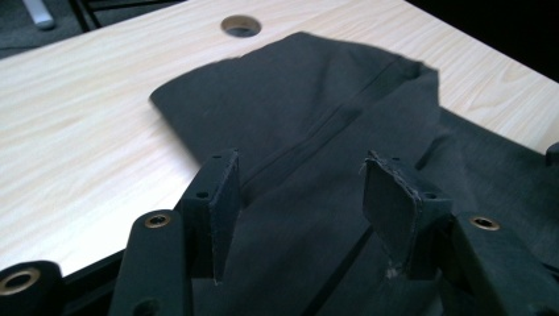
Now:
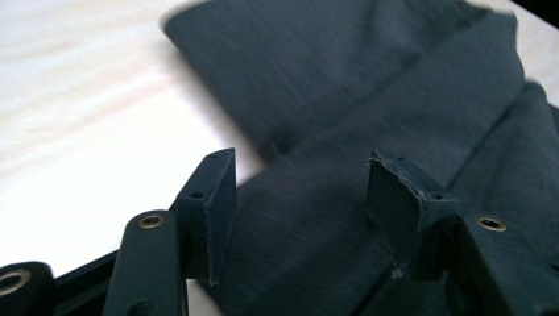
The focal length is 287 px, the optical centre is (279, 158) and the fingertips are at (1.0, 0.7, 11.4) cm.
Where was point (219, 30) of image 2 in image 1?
[194, 101]
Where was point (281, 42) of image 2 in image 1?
[246, 108]
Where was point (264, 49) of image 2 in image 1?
[232, 114]
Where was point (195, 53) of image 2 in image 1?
[177, 118]
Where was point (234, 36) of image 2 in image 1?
[206, 103]
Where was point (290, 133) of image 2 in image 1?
[249, 192]
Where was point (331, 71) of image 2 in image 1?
[285, 133]
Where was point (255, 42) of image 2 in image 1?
[224, 109]
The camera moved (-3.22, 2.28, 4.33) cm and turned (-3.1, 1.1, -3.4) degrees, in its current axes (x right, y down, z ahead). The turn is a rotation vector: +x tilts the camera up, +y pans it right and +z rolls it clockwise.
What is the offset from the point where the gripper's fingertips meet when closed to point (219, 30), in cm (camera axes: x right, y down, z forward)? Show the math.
Same point in image 1: (194, 101)
Lens distortion: small
With the camera's turn undone = (194, 101) rotated by (3.1, -1.1, 3.4) degrees = (191, 79)
Shift in y = 79 - 30 = 49 px
Pixels from centre = 79 - 158 = -79 px
Depth = (focal length * move down - pixels from centre * move ahead) / shift = (287 * 2.28 - (-79) * 4.33) / 49 = (654.36 - (-342.07)) / 49 = 996.43 / 49 = 20.3 cm
Right of the camera = (x - centre x) * depth / focal length = (219 - 279) * 20.3 / 287 = -4.2 cm
Down from the camera = (y - centre y) * depth / focal length = (30 - 158) * 20.3 / 287 = -9.1 cm
Offset = (right, down, depth) - fingertips = (-4.2, -9.1, 20.3) - (1.0, 0.7, 11.4) = (-5.2, -9.8, 8.9) cm
Between the fingers? no
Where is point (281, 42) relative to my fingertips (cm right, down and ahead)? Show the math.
Same point in image 1: (246, 108)
Lens distortion: small
With the camera's turn undone = (246, 108) rotated by (3.1, -1.1, 3.4) degrees = (244, 90)
Shift in y = 90 - 42 = 48 px
Pixels from centre = 90 - 158 = -68 px
Depth = (focal length * move down - pixels from centre * move ahead) / shift = (287 * 2.28 - (-68) * 4.33) / 48 = (654.36 - (-294.44)) / 48 = 948.8 / 48 = 19.8 cm
Right of the camera = (x - centre x) * depth / focal length = (281 - 279) * 19.8 / 287 = 0.1 cm
Down from the camera = (y - centre y) * depth / focal length = (42 - 158) * 19.8 / 287 = -8.0 cm
Offset = (right, down, depth) - fingertips = (0.1, -8.0, 19.8) - (1.0, 0.7, 11.4) = (-0.9, -8.7, 8.4) cm
Between the fingers? no
